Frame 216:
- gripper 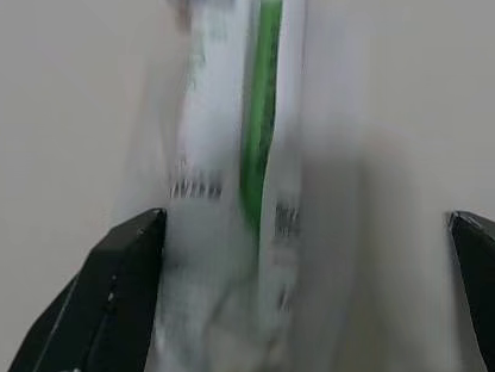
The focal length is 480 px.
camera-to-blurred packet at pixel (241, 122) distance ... 99 mm
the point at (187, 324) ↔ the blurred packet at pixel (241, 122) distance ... 41 mm
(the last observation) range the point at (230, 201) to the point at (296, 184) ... 14 mm
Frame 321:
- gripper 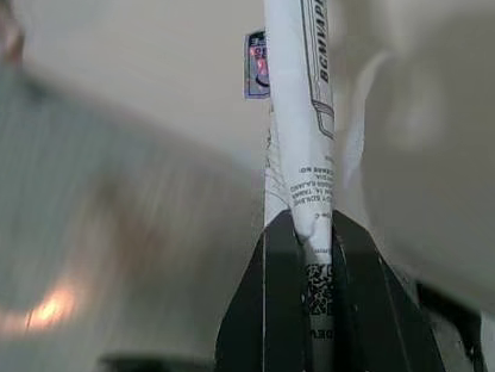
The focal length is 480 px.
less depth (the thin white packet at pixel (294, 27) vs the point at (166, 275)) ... the thin white packet at pixel (294, 27)
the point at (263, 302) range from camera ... 74 mm
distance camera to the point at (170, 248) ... 902 mm
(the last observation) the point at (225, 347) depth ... 70 mm
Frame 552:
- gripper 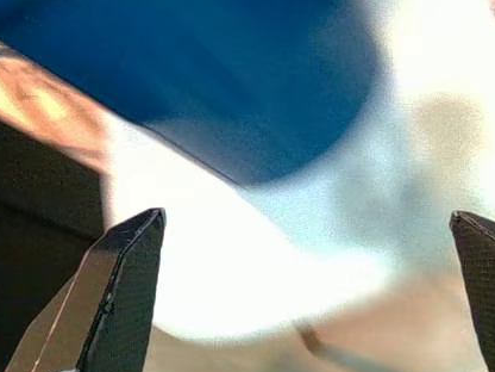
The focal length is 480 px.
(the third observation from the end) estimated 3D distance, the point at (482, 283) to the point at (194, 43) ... 81 mm
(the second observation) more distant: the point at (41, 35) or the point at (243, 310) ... the point at (41, 35)
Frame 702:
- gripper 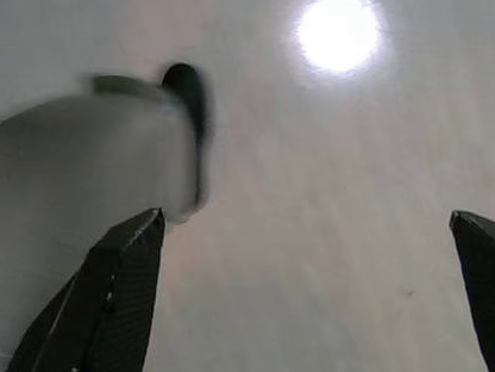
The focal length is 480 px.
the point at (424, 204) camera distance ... 589 mm
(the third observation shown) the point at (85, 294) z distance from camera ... 81 mm
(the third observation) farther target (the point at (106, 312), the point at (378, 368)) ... the point at (378, 368)
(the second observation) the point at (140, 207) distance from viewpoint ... 922 mm
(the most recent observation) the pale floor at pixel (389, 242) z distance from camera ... 600 mm
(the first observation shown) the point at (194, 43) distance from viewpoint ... 113 mm
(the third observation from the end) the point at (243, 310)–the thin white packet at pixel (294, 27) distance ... 62 mm
